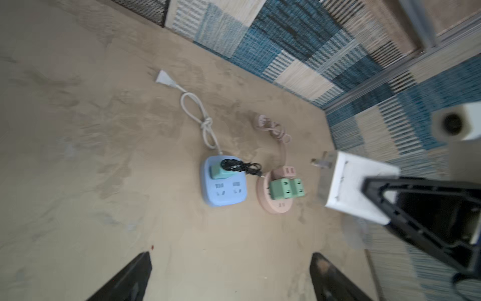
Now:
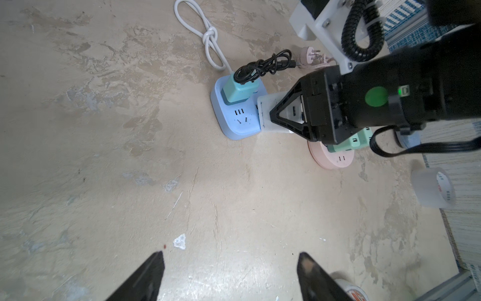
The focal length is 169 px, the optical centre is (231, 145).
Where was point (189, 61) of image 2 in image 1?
[163, 119]
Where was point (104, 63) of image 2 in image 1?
[88, 118]
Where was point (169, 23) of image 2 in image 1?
[150, 88]
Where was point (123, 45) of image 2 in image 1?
[108, 104]
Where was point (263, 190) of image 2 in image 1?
[214, 231]
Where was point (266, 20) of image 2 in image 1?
[231, 90]
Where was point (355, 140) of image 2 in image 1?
[287, 191]
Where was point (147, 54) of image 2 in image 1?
[128, 111]
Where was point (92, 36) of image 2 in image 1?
[82, 95]
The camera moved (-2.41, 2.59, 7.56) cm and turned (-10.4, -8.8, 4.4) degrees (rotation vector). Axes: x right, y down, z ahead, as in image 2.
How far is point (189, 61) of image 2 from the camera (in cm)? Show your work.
Match in image 1: (163, 119)
Lens distortion: small, but non-square pixels can throw off triangulation
Depth by eye ≈ 29.2 cm
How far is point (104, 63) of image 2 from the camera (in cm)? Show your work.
Match in image 1: (88, 118)
Lens distortion: small, but non-square pixels can throw off triangulation
Depth by eye ≈ 23.9 cm
